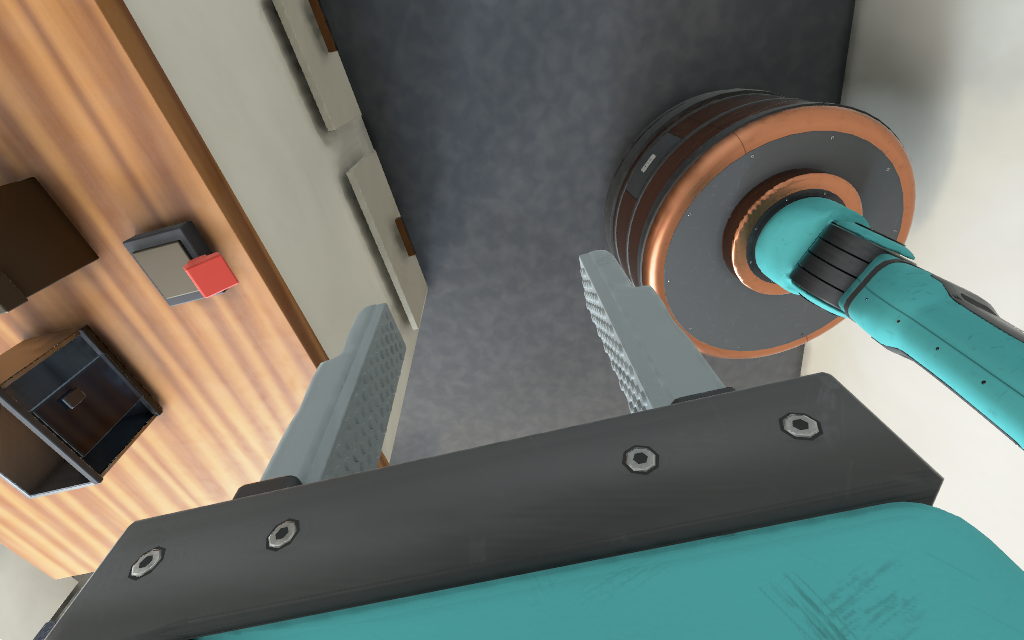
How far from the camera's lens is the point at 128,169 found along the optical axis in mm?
463

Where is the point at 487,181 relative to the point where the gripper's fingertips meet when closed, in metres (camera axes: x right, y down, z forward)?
(-0.063, -0.396, 1.126)

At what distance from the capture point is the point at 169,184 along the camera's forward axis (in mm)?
474

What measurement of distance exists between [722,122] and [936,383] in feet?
2.92

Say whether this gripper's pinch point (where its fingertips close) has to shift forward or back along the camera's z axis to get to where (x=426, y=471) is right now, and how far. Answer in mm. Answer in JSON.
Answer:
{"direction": "back", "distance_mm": 87}

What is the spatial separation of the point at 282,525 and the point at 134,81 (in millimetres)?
553

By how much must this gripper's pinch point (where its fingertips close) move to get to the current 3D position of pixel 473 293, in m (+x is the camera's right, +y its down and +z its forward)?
(-0.120, -0.082, 1.314)

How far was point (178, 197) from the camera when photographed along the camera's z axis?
481mm

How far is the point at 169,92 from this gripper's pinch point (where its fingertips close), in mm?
511

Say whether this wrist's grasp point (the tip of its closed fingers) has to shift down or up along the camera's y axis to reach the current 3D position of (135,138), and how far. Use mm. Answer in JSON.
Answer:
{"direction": "up", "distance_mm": 179}

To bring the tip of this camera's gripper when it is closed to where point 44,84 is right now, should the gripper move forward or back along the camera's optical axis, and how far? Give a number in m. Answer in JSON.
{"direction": "forward", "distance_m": 0.268}

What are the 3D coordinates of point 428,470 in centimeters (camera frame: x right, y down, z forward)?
(-1.2, 2.2, 6.5)

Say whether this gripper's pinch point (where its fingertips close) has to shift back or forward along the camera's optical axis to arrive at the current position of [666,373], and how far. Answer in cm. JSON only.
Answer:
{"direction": "back", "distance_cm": 6.5}

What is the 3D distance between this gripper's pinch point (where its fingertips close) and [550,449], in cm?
9.4

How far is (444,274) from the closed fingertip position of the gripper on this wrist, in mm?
1296

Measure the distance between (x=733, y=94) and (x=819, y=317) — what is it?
57.5cm

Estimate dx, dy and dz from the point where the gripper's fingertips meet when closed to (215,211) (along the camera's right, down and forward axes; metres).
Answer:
(-0.323, -0.115, 0.339)

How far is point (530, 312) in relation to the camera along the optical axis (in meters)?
1.52

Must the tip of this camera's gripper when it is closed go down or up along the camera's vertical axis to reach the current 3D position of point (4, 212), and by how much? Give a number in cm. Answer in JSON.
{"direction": "up", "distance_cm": 9.8}

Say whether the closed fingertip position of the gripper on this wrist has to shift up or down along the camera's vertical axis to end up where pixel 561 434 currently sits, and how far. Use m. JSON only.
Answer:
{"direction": "down", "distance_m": 0.023}
